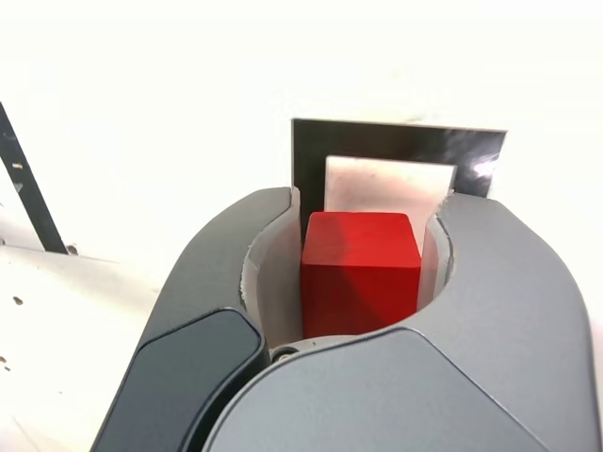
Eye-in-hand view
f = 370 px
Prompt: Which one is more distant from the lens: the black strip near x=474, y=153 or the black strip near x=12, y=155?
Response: the black strip near x=12, y=155

